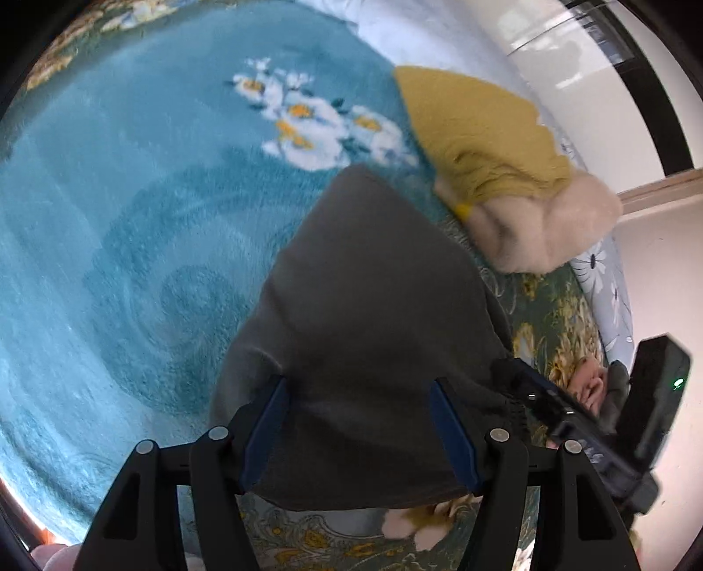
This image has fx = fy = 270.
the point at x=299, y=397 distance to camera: 12.9cm
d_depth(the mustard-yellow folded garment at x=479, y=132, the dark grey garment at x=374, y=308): 9.1cm
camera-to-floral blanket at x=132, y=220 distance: 14.3cm
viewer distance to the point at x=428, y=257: 15.9cm
